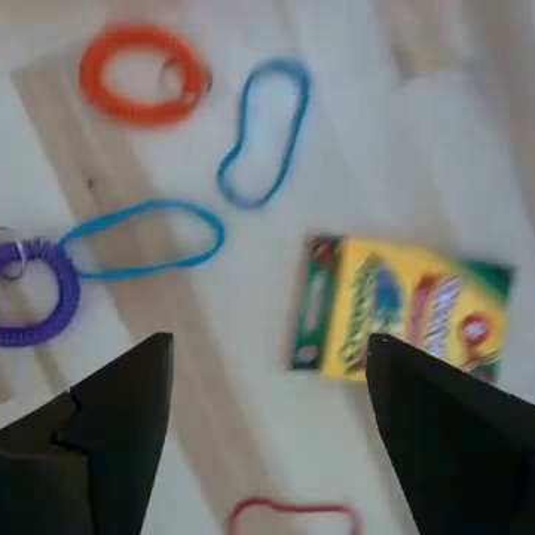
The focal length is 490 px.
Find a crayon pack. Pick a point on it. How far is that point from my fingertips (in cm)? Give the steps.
Where the fingertips would meet: at (271, 351), depth ≈ 10.9 cm
Crayon pack: at (403, 311), depth ≈ 24.6 cm
Forward = object depth - fingertip depth = 24.6 - 10.9 = 13.7 cm
Right of the fingertips ≈ 8.1 cm
Down from the fingertips ≈ 0.3 cm
Total distance = sqrt(forward^2 + right^2 + down^2) = sqrt(13.7^2 + 8.1^2 + 0.3^2) = 15.9 cm
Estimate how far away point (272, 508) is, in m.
0.256
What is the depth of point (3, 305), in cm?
22.2
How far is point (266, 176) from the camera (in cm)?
23.9
